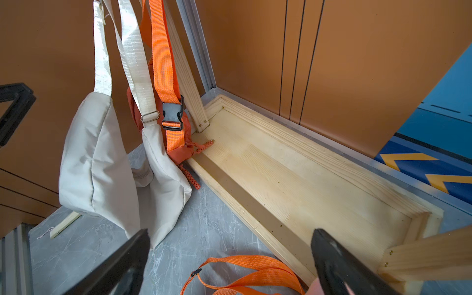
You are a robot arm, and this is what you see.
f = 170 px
forward distance from the jaw tips along the tool axis to the orange strap @ (274, 273) (millimetres): 107
lateral move to align with the orange strap @ (274, 273) (millimetres; count right as positive): 77
